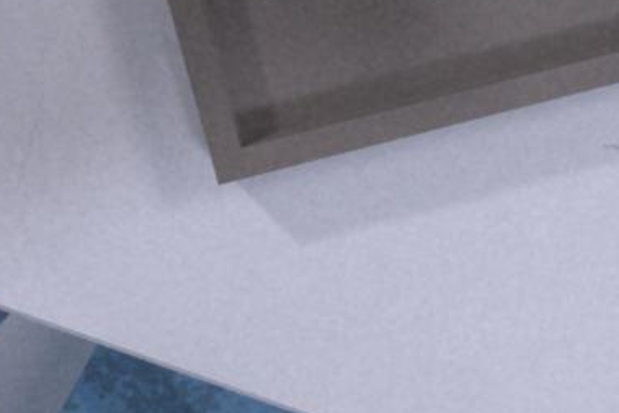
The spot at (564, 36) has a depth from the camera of 18 cm.
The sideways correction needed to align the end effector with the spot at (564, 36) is 5 cm to the right.
